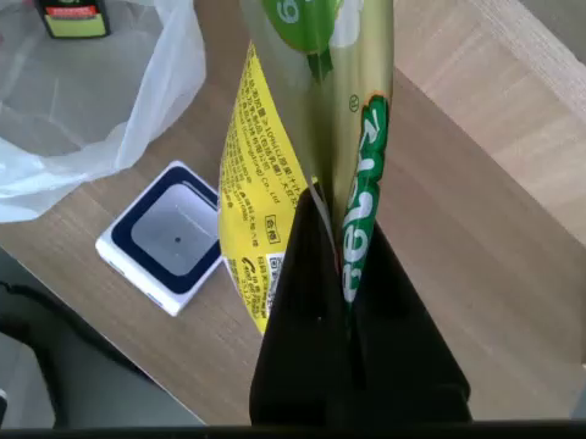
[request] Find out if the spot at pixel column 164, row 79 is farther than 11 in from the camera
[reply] yes
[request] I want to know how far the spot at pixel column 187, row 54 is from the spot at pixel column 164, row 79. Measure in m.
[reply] Around 0.040 m.
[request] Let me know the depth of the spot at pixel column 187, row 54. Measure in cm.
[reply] I'd say 39.1 cm.
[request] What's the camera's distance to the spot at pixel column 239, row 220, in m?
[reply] 0.150 m, roughly.
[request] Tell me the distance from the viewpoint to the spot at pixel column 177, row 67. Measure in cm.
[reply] It's 38.4 cm away.
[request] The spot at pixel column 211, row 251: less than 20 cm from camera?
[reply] no
